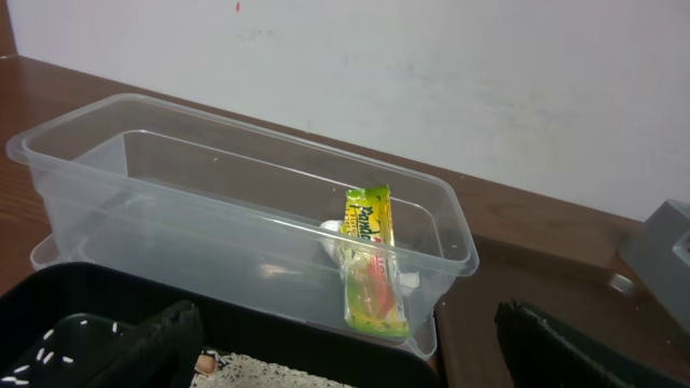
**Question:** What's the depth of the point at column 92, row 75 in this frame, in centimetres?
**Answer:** Approximately 57.3 cm.

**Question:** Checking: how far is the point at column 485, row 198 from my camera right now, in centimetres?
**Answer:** 56.6 cm, roughly.

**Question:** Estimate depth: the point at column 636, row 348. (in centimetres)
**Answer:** The camera is 35.6 cm from the point at column 636, row 348.

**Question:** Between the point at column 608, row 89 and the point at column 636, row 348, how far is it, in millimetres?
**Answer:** It's about 387 mm.

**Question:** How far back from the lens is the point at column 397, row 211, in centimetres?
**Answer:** Maybe 35.2 cm.

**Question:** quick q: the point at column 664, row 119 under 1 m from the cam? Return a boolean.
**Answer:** True

